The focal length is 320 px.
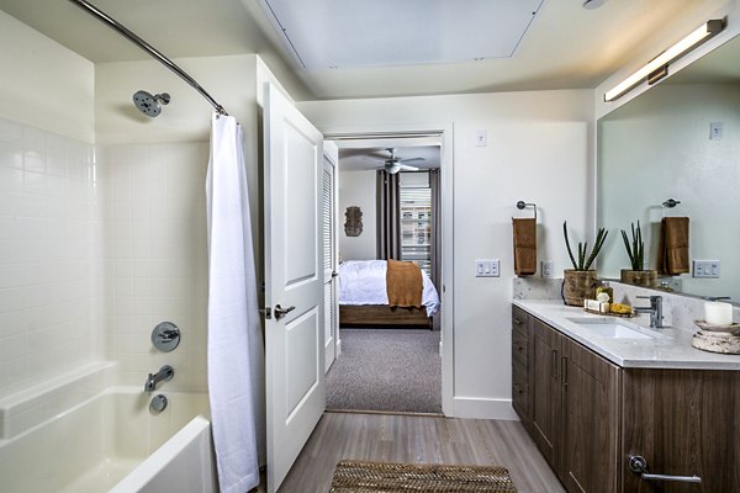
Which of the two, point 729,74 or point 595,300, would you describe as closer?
point 729,74

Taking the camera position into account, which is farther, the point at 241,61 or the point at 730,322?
the point at 241,61

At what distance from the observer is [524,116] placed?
2.21 m

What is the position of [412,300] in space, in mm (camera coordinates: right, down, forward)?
(585, 738, 4344)

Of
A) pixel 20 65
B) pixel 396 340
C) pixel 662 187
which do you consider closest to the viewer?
pixel 20 65

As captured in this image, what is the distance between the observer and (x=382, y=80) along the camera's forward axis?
79.7 inches

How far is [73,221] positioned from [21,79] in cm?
66

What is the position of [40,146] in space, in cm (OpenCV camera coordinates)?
(-155, -47, 148)

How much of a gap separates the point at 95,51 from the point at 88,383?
67.2 inches

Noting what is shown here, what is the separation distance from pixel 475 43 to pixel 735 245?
1.45 metres

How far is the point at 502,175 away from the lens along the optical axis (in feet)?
7.27

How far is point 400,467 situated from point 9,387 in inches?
72.6

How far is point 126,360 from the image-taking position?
5.75 feet

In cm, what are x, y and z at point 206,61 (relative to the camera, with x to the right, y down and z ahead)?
(-89, -101, 172)

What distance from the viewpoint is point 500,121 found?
222 centimetres

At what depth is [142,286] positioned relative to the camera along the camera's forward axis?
1.76 meters

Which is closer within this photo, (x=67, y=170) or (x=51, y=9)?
(x=51, y=9)

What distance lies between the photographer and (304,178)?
74.7 inches

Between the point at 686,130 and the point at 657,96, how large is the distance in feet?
0.85

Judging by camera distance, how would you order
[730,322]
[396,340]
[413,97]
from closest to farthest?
[730,322], [413,97], [396,340]

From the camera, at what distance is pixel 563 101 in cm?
219

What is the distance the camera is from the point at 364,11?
1.38 m

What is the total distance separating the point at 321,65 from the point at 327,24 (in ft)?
1.24
